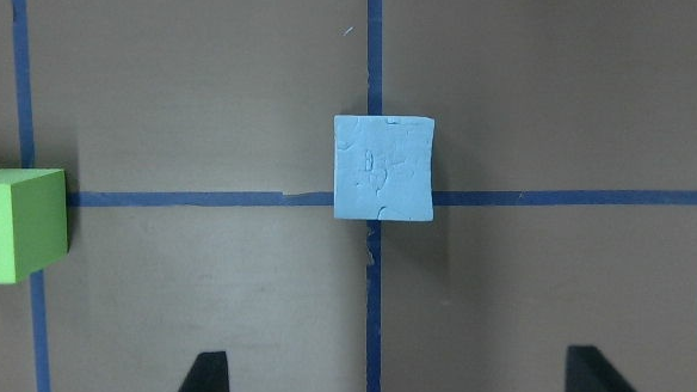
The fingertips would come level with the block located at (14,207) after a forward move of 17.2 cm.
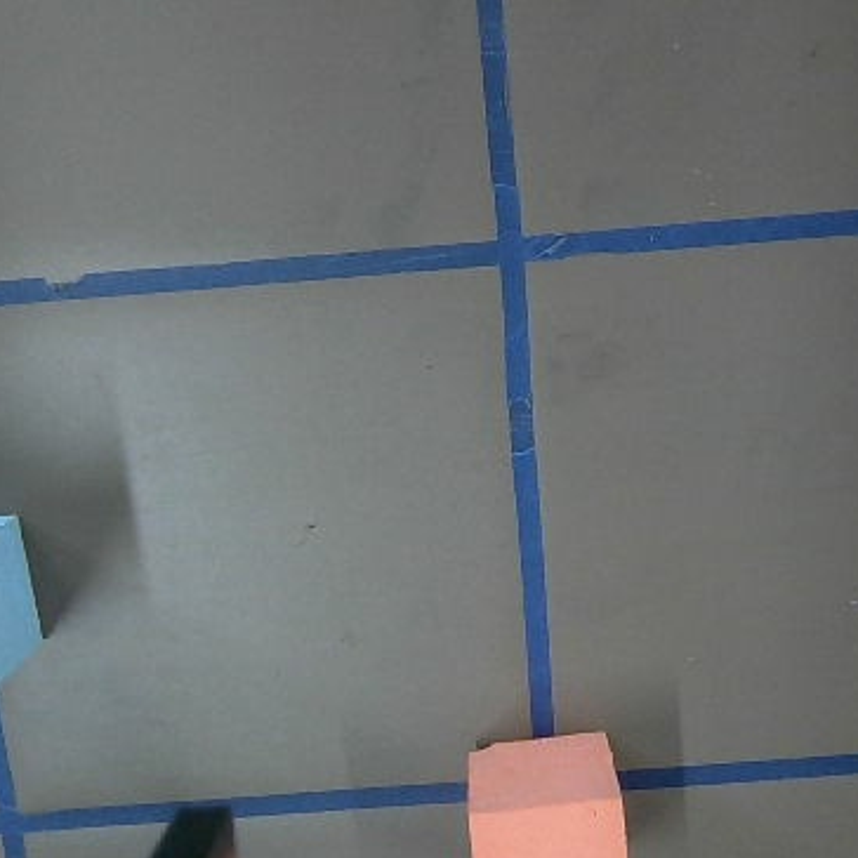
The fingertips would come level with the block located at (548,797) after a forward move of 26.4 cm.
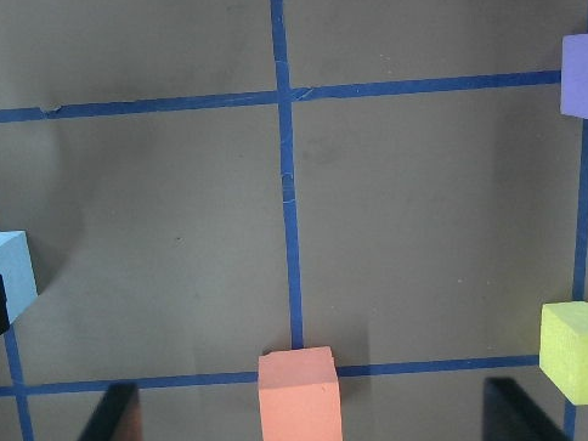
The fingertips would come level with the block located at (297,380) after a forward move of 26.1 cm.
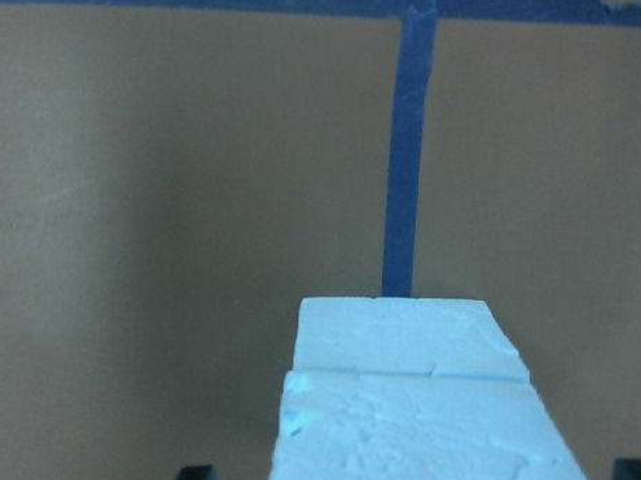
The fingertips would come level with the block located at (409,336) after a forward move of 2.5 cm.
